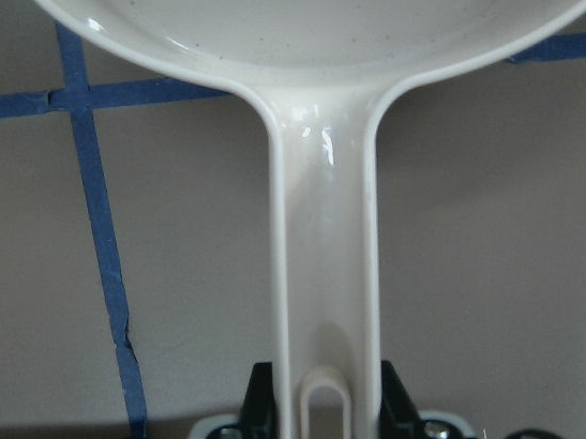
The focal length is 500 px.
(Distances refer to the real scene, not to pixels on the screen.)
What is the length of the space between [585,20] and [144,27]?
17.7 cm

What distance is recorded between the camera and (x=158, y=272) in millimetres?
232

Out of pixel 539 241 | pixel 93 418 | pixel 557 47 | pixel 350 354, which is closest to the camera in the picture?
pixel 350 354

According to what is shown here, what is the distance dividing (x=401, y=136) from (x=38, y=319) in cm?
19.0

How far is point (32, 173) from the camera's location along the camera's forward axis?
221mm

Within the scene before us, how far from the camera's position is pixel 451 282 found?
0.233 meters

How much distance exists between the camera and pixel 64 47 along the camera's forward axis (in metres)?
0.208

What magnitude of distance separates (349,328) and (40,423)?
0.649 ft

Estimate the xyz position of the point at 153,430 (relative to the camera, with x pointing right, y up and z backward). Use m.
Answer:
(-0.070, -0.107, -0.252)

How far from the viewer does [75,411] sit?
249mm

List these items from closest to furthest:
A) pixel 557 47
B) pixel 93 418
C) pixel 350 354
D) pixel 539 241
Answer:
pixel 350 354
pixel 557 47
pixel 539 241
pixel 93 418

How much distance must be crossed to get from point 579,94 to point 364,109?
129 mm

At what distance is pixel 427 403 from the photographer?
9.79 inches

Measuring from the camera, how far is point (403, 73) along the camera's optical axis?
0.146m

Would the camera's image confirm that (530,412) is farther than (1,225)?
Yes

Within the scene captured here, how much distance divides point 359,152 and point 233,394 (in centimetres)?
15.9

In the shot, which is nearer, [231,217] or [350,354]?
[350,354]

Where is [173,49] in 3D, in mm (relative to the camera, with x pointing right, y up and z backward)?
(-42, 59, -172)

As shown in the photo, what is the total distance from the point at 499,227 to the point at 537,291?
37mm

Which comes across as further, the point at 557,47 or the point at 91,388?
the point at 91,388

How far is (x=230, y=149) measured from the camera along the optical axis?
21.8 centimetres

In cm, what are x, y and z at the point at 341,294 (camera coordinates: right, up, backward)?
(1.3, -2.1, -13.7)

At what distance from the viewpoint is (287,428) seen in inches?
4.46
